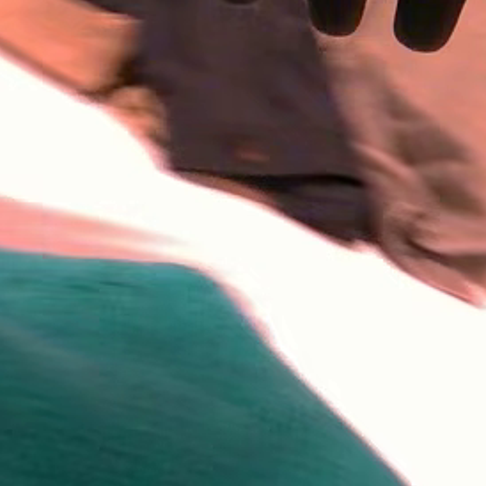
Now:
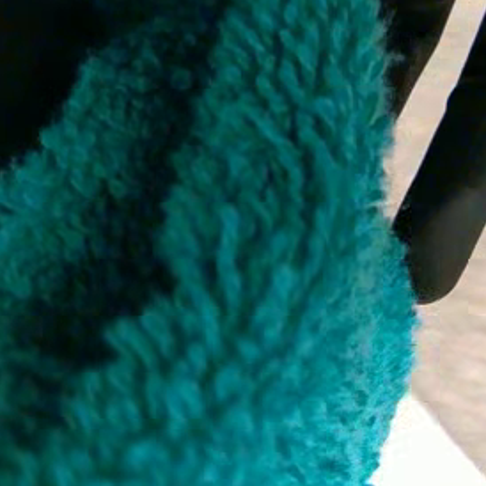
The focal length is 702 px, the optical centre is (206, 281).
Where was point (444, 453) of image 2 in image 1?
out of view
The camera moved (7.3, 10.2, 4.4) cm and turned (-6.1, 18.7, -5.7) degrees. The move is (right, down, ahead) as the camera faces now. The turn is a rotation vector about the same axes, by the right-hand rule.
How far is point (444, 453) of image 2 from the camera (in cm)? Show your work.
Same point in image 1: out of view, so can't triangulate
Depth ≈ 54.0 cm
